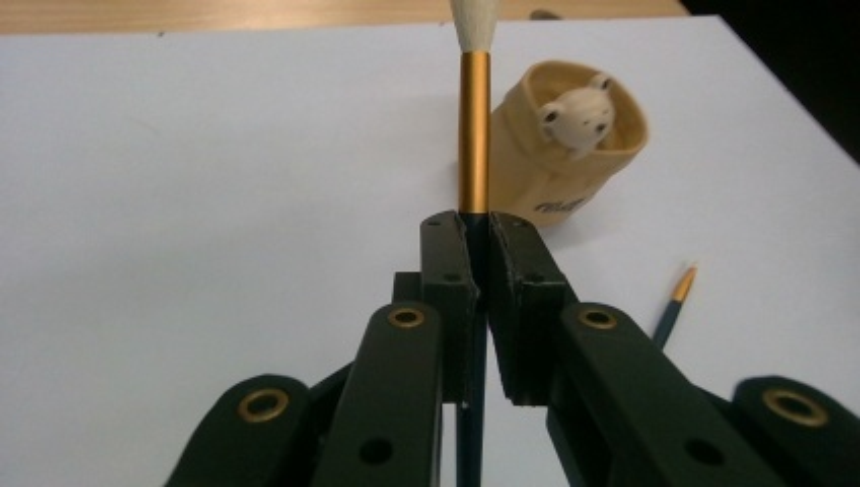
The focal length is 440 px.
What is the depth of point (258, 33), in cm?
28.7
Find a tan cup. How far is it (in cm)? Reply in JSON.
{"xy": [544, 185], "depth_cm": 22.9}
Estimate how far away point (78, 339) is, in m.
0.177
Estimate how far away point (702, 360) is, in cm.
27.4
